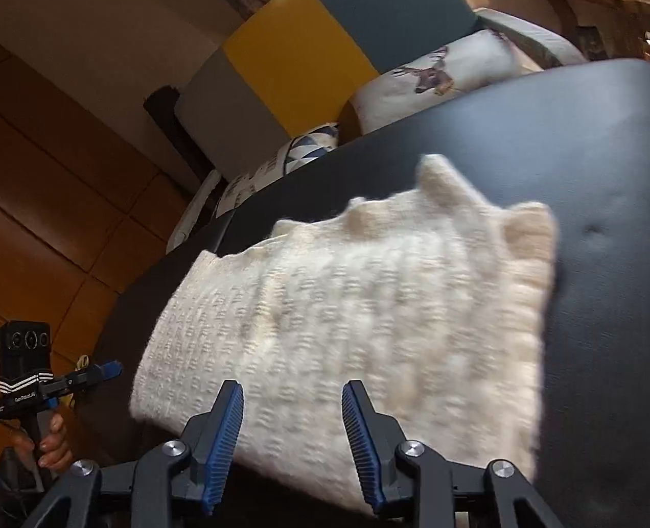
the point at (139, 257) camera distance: 1346 millimetres.
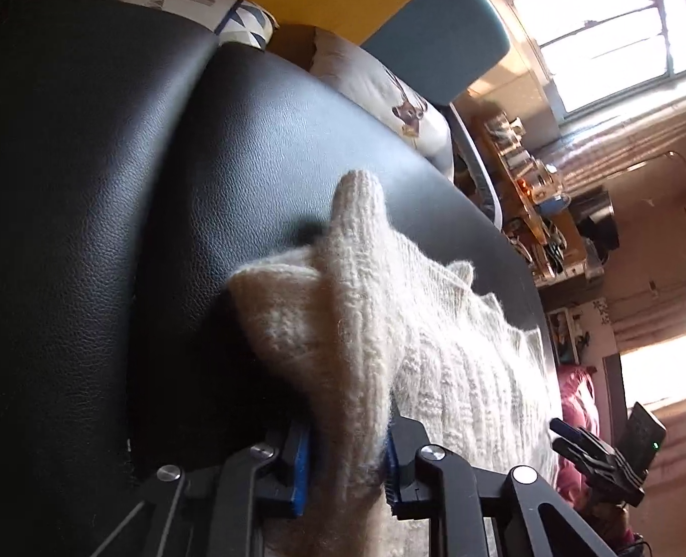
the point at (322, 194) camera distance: 215 millimetres.
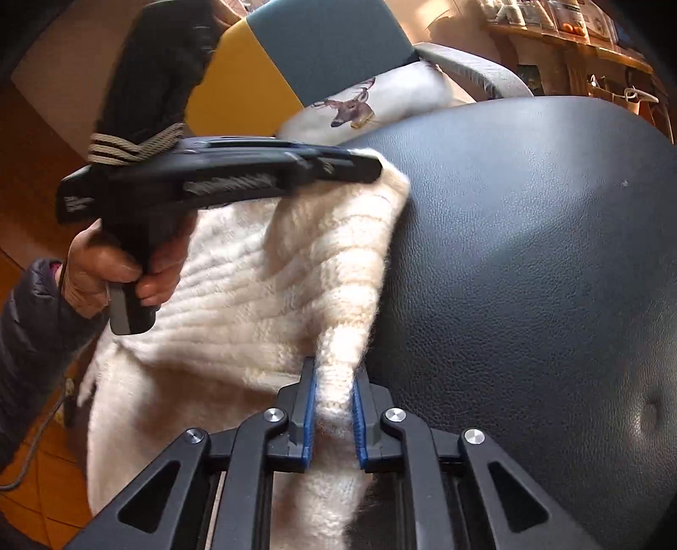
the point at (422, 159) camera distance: 176 millimetres.
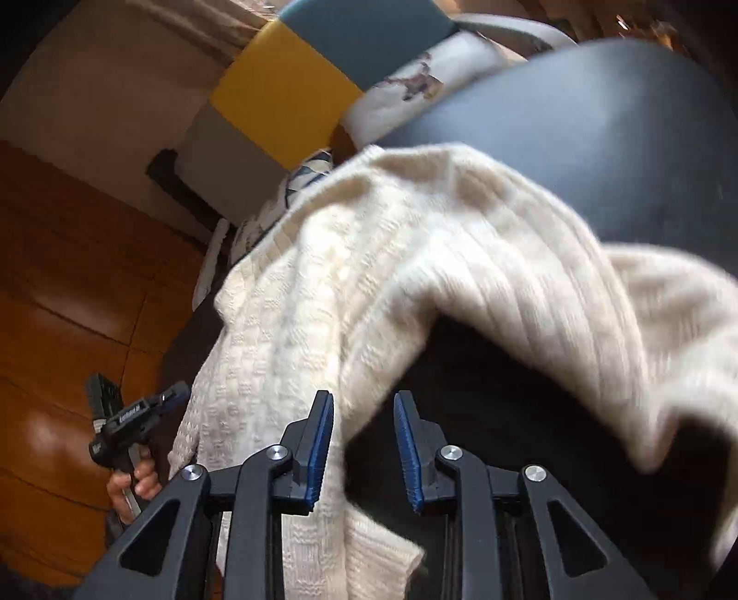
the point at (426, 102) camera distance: 473 millimetres.
